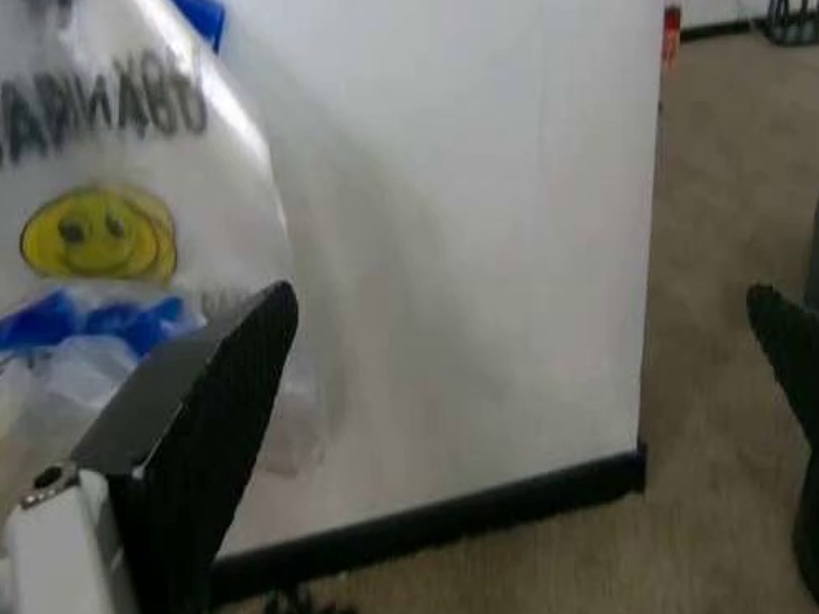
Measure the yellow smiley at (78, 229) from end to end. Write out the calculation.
Real size ≈ 11.4 cm
Edges: (26, 227), (173, 234)
Apparent size = √((173 − 26)² + (234 − 227)²) = 147 px
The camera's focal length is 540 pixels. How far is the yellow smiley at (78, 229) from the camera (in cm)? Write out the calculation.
Distance from the camera = focal length × real size ÷ apparent size = 540 × 11.4 ÷ 147 = 41.9 cm
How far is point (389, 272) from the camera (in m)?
0.536
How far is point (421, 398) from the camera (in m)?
0.592
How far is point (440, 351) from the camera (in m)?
0.577
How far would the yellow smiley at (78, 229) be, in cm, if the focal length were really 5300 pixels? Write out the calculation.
Distance from the camera = focal length × real size ÷ apparent size = 5300 × 11.4 ÷ 147 = 411.0 cm
